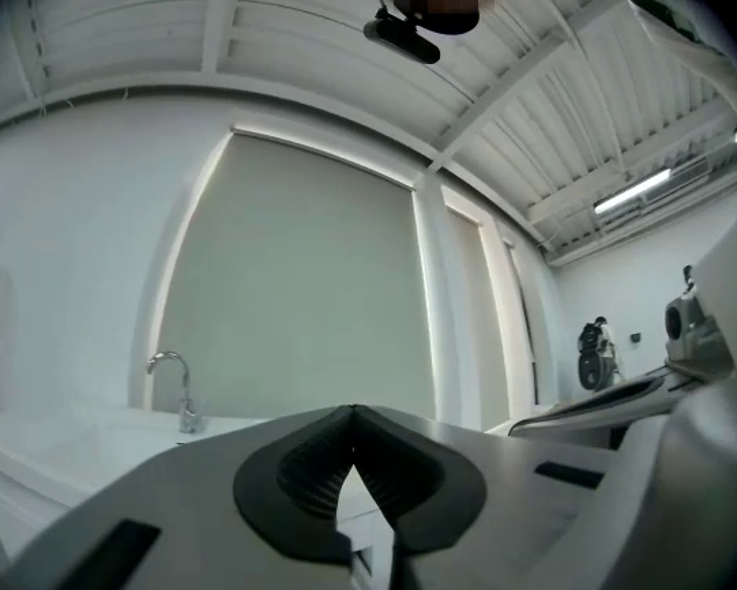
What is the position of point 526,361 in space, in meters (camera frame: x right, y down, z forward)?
(1.486, 0.596, 1.626)

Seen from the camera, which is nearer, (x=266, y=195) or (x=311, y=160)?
(x=266, y=195)

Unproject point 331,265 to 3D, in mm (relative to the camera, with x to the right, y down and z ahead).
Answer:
(-208, -173, 1155)

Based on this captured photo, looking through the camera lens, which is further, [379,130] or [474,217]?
[474,217]

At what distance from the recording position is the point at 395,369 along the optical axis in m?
1.150

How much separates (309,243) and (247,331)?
0.593m

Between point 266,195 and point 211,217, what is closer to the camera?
point 211,217

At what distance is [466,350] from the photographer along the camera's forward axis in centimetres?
126.5

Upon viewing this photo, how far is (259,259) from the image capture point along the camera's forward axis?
96.1 cm

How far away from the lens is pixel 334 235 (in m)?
1.228

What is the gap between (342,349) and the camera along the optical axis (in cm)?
103.3

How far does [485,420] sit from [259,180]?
2.392m

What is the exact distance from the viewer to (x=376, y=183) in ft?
5.221

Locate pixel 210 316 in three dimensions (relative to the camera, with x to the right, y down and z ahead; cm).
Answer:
(-70.9, 9.0, 77.1)

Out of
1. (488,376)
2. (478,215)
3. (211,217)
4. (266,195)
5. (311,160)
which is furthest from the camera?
(478,215)

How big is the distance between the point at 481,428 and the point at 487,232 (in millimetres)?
2007

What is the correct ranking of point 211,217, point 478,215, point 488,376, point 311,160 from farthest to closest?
1. point 478,215
2. point 488,376
3. point 311,160
4. point 211,217

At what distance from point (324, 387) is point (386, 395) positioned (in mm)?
361

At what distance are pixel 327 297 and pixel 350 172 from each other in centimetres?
106.2

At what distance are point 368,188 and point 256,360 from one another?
4.646 ft

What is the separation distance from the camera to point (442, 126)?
1496 millimetres

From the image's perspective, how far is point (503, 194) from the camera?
7.154ft

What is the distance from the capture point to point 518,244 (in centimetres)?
258.0
